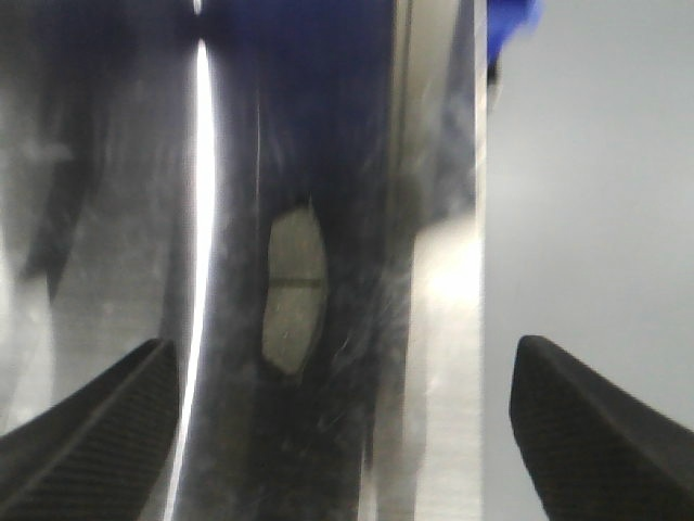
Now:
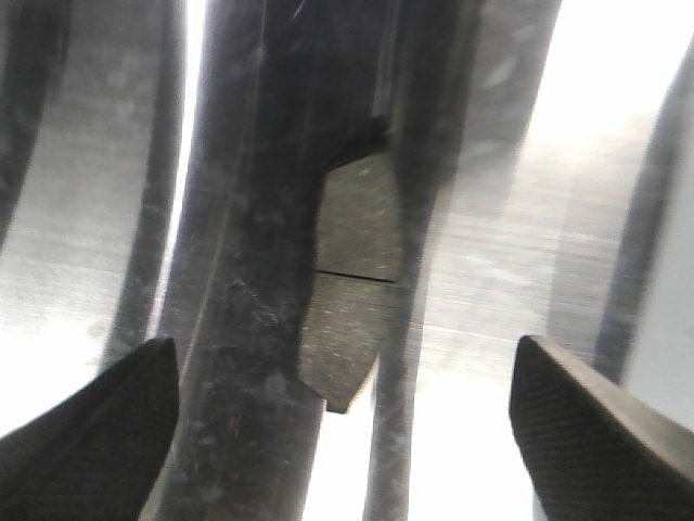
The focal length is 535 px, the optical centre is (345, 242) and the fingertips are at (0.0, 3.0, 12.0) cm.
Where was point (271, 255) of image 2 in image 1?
[243, 282]
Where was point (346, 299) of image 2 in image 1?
[289, 298]
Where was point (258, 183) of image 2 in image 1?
[233, 240]
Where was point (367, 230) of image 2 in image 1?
[298, 253]
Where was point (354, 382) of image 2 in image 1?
[299, 352]
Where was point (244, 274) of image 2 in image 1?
[226, 296]
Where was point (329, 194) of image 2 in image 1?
[274, 236]
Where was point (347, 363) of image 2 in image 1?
[293, 340]
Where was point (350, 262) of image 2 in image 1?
[289, 275]
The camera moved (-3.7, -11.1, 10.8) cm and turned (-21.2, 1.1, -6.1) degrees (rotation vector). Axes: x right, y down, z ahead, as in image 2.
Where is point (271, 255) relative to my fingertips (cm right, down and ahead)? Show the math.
Match in image 1: (243, 282)
Lens distortion: small
Without the rotation = (243, 282) rotated by (21.2, -1.1, 6.1) degrees = (234, 67)
Shift in y = 67 − 255 = -188 px
Pixels from centre = 67 − 242 = -175 px
Depth = (focal length × move down − pixels from centre × move ahead) ÷ shift = (535 × (-11.1) − (-175) × 10.8) ÷ (-188) = (-5938.5 − (-1890)) ÷ (-188) = -4048.5 ÷ (-188) = 21.5 cm
Right of the camera = (x − centre x) × depth ÷ focal length = (271 − 345) × 21.5 ÷ 535 = -3.0 cm
Down from the camera = (y − centre y) × depth ÷ focal length = (255 − 242) × 21.5 ÷ 535 = 0.5 cm
From the fingertips = (right, down, depth) − fingertips = (-3.0, 0.5, 21.5) − (0.0, 3.0, 12.0) = (-3.0, -2.5, 9.5) cm
Between the fingers? no
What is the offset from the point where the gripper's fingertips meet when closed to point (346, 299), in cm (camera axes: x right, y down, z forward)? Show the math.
Match in image 1: (289, 298)
Lens distortion: small
Without the rotation = (289, 298) rotated by (21.2, -1.1, 6.1) degrees = (282, 89)
Shift in y = 89 − 299 = -210 px
Pixels from centre = 89 − 242 = -153 px
Depth = (focal length × move down − pixels from centre × move ahead) ÷ shift = (535 × (-11.1) − (-153) × 10.8) ÷ (-210) = (-5938.5 − (-1652.4)) ÷ (-210) = -4286.1 ÷ (-210) = 20.4 cm
Right of the camera = (x − centre x) × depth ÷ focal length = (346 − 345) × 20.4 ÷ 535 = 0.0 cm
Down from the camera = (y − centre y) × depth ÷ focal length = (299 − 242) × 20.4 ÷ 535 = 2.2 cm
From the fingertips = (right, down, depth) − fingertips = (0.0, 2.2, 20.4) − (0.0, 3.0, 12.0) = (0.0, -0.8, 8.4) cm
Between the fingers? no
